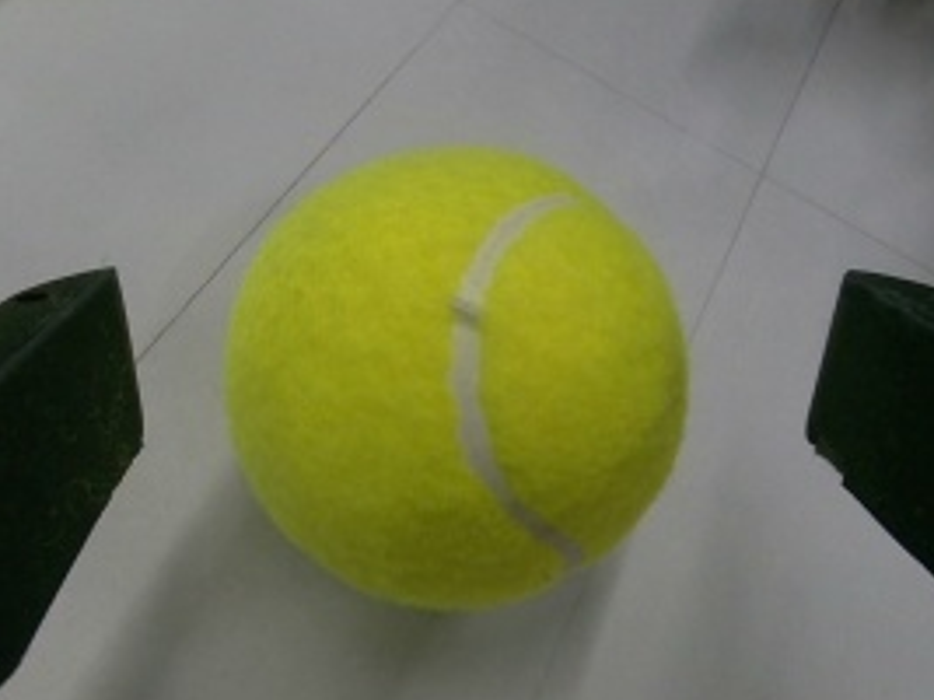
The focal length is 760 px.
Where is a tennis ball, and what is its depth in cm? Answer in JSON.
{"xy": [456, 344], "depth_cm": 8.4}
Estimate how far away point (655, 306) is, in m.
0.097
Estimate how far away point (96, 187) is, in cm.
15.5
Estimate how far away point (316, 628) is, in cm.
12.7
